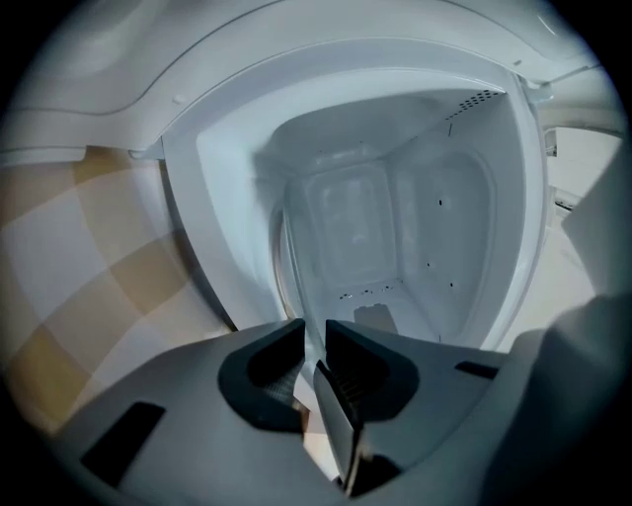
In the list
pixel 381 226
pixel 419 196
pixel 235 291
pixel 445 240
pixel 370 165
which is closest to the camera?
pixel 235 291

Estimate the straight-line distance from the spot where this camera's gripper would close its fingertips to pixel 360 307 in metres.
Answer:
0.21

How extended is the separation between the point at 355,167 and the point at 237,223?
276 millimetres

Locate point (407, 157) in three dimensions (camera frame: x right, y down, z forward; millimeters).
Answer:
(133, -136, 180)

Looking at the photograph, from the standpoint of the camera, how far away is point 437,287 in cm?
19.6

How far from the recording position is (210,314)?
85 millimetres

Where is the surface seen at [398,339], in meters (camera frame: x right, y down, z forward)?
(0.041, 0.046, 0.063)

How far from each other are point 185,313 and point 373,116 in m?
0.21

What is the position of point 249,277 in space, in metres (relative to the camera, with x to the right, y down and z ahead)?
(-0.042, 0.017, 0.087)

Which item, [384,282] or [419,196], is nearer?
[419,196]

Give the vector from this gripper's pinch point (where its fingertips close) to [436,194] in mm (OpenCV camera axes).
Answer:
(151, -127, 50)

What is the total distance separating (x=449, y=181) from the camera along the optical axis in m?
0.12

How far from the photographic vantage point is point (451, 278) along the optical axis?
0.16m

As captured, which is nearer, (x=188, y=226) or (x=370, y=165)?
(x=188, y=226)

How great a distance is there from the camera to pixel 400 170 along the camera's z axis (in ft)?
0.73

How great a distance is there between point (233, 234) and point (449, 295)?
261 mm

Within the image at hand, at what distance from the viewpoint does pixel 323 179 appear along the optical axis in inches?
11.74

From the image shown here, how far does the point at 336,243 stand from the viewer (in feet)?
1.14

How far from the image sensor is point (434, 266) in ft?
0.68

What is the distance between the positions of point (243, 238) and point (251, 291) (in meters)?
0.04

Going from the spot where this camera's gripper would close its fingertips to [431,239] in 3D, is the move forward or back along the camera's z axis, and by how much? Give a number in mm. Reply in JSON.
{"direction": "forward", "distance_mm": 95}

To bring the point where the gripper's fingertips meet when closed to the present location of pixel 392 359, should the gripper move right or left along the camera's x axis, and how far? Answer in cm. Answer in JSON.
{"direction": "right", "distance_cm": 2.4}

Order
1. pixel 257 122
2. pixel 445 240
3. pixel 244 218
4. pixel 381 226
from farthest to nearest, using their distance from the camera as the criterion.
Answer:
pixel 381 226
pixel 445 240
pixel 244 218
pixel 257 122

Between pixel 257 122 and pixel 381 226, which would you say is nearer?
pixel 257 122

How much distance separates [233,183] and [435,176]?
0.22 meters

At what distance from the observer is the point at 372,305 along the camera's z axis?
0.29 meters

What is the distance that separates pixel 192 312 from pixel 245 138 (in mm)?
109
